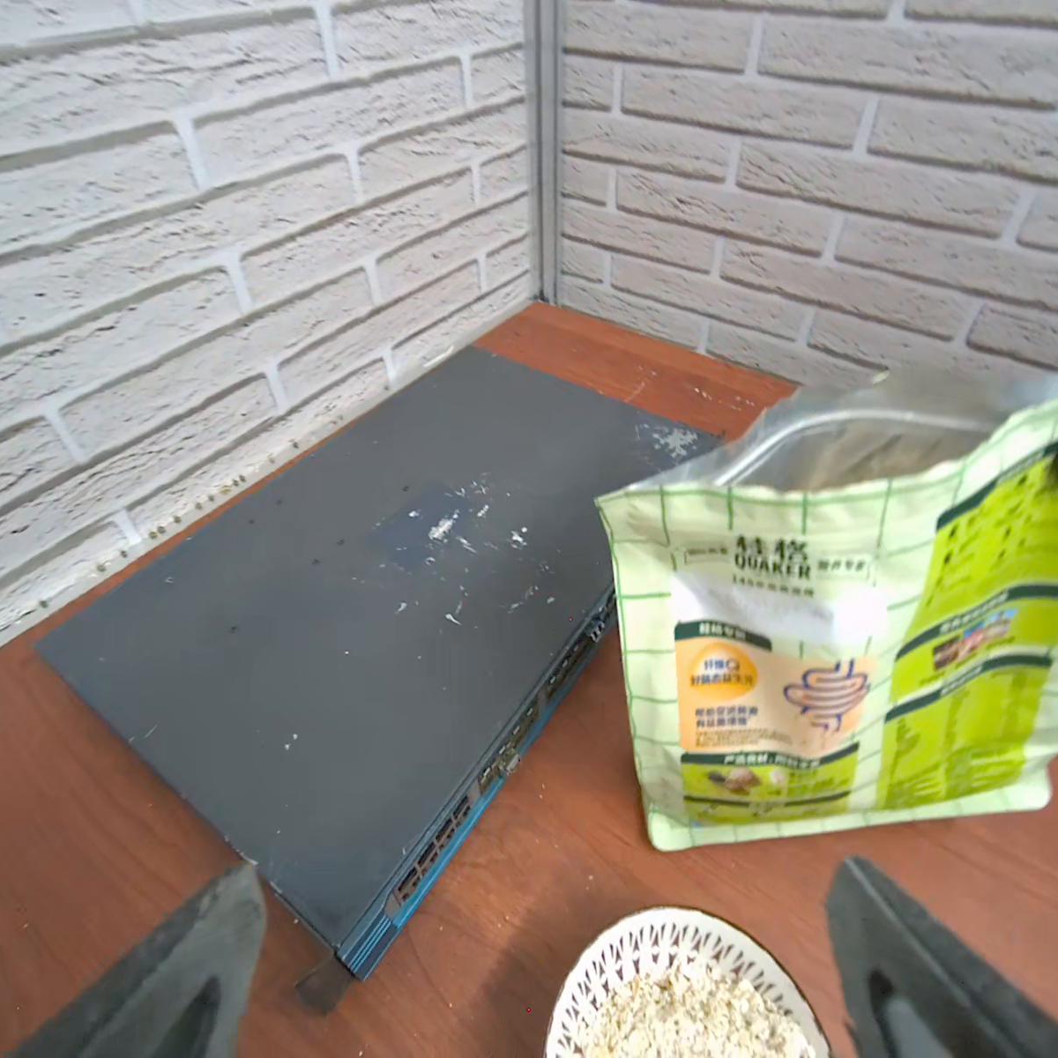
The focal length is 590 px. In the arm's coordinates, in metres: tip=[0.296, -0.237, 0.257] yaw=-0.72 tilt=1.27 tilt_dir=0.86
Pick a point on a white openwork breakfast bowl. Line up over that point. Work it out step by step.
White openwork breakfast bowl: pixel (659, 938)
Where the gripper would land: below the picture
Gap right in the picture ≈ 0.041 m
Gap up in the picture ≈ 0.041 m
Picture right, in the arm's axes = (cos(yaw), sin(yaw)) = (cos(-0.72), sin(-0.72)) = (0.752, -0.659)
Picture up, in the arm's axes = (-sin(yaw), cos(yaw)) = (0.659, 0.752)
Move = gap right × picture right + gap up × picture up = 0.041 × (0.752, -0.659) + 0.041 × (0.659, 0.752) = (0.058, 0.004) m
New position = tip + move = (0.296, -0.237) + (0.058, 0.004) = (0.354, -0.233) m
Length of the move = √(0.058² + 0.004²) = 0.058 m
Lined up before moving (within 0.02 m)? 0.058 ≥ 0.02, so no
